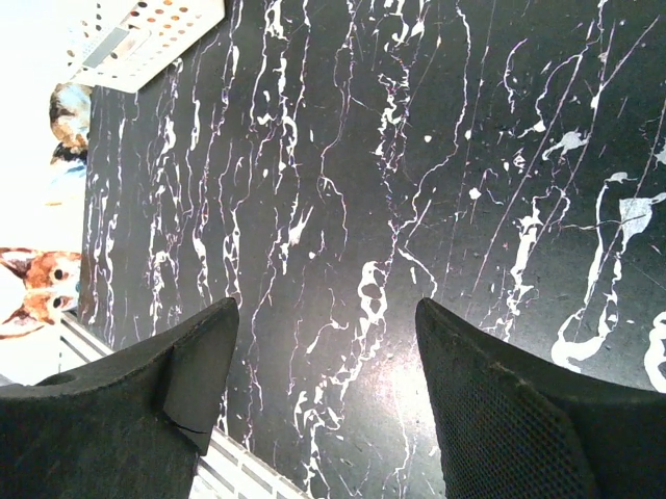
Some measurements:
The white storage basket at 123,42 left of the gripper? Yep.
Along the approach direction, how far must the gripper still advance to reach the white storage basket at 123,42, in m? 0.327
